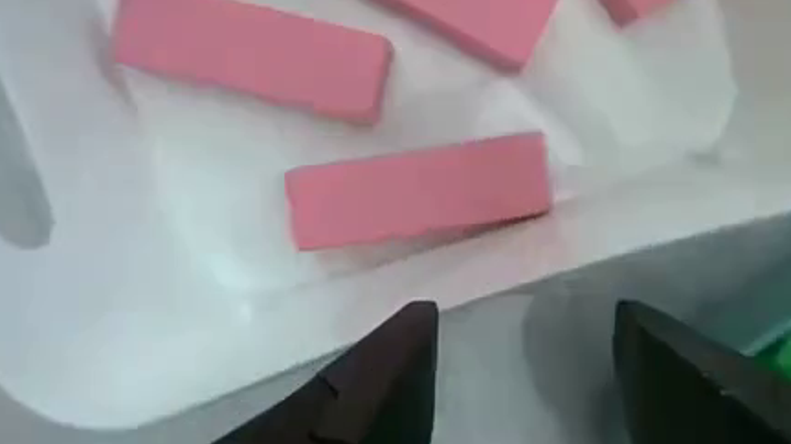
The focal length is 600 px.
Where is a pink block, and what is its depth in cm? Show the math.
Location: (197, 37)
Edge pixels: (116, 17), (385, 83)
Span in the image = √((385 − 116)² + (83 − 17)²) = 277 px
Physical span ≈ 8.2 cm
Depth = focal length × physical span ÷ span in the image = 600 × 8.2 ÷ 277 = 17.8 cm
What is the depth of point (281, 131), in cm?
19.2
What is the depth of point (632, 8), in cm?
17.5
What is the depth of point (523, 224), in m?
0.182
